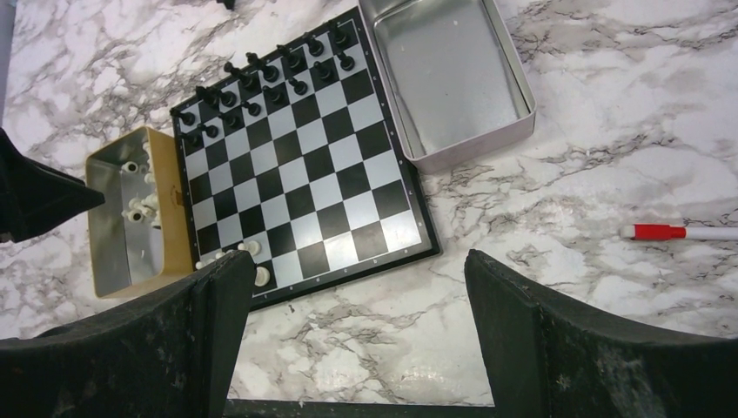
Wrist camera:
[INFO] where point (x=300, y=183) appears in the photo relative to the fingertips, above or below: above
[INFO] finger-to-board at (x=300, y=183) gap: 26 centimetres
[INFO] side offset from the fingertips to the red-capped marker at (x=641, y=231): right: 21 centimetres
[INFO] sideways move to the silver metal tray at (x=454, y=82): right: 9 centimetres
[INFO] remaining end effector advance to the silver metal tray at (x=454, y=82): 25 centimetres
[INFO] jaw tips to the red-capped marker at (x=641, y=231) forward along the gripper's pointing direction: 9 centimetres
